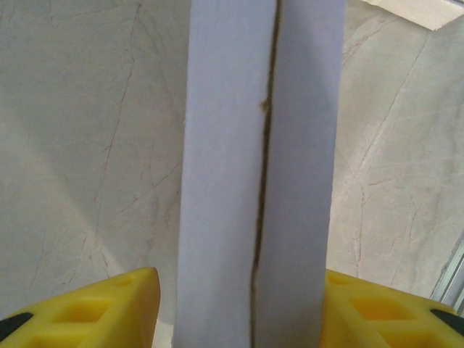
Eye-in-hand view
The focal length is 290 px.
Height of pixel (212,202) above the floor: 12.9 centimetres.
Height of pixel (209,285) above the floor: 12.8 centimetres.
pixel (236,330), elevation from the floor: 12.8 centimetres.
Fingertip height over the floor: 10.3 centimetres.
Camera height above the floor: 19.5 centimetres.
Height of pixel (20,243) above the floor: 0.0 centimetres.
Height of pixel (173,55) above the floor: 0.0 centimetres.
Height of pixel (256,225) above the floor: 12.9 centimetres.
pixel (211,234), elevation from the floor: 12.8 centimetres.
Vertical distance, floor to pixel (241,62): 13.0 centimetres.
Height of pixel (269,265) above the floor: 12.9 centimetres.
